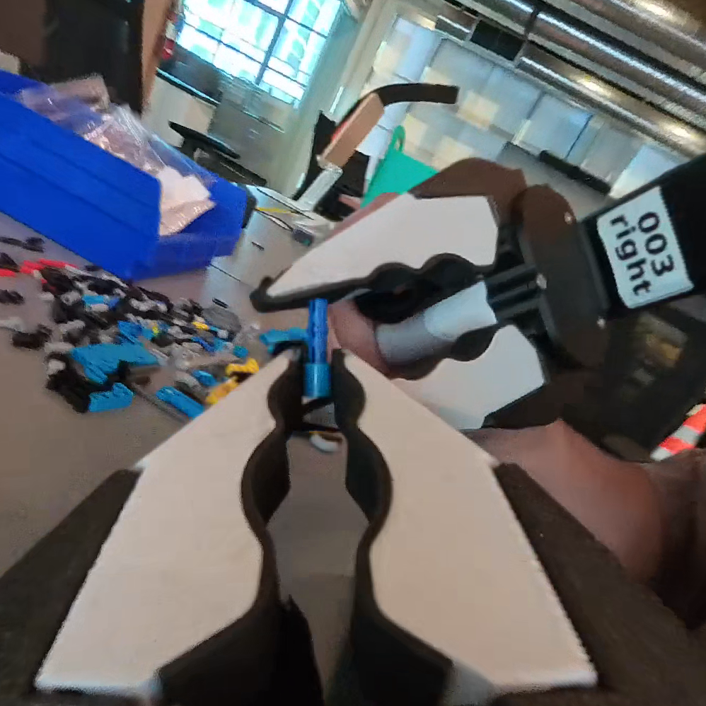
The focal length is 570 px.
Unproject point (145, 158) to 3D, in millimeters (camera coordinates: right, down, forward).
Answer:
(-223, -198, 618)

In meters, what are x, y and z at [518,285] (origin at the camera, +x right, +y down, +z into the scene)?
(0.059, -0.022, 0.216)

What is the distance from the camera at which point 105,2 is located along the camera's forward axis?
1597 millimetres

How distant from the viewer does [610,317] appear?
24.6 centimetres

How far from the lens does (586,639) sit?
0.066m

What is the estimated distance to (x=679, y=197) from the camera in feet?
0.688

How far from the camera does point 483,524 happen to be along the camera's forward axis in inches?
3.25

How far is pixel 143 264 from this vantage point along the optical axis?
53.8 cm

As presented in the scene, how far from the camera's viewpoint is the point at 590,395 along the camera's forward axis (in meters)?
1.448

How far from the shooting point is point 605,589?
0.073 m

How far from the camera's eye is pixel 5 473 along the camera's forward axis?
25.1 centimetres

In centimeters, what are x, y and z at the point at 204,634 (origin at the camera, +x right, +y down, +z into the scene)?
(-1.8, 3.4, 6.4)
